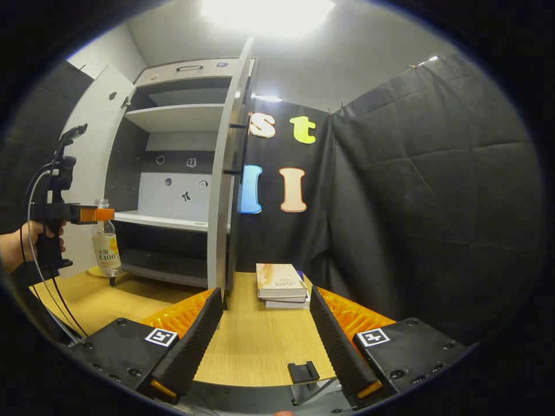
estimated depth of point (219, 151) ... 26.2 centimetres
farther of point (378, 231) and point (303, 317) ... point (378, 231)
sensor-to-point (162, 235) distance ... 74.1 centimetres
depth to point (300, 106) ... 123.0 centimetres
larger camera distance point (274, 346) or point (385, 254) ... point (385, 254)
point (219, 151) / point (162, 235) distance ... 70.2 centimetres
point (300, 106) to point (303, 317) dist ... 150.7 centimetres
